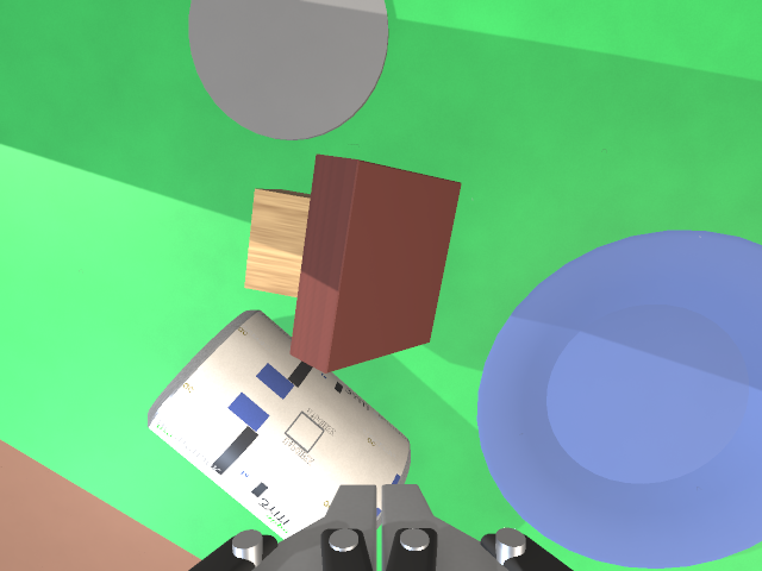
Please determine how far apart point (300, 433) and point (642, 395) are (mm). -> 181 mm
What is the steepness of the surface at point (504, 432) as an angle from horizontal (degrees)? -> 26 deg
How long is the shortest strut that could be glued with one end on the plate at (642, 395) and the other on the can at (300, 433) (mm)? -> 37 mm
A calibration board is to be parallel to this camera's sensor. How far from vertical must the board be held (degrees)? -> 77 deg
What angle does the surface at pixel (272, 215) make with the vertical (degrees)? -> 90 deg
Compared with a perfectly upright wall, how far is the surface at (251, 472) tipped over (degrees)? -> 88 deg
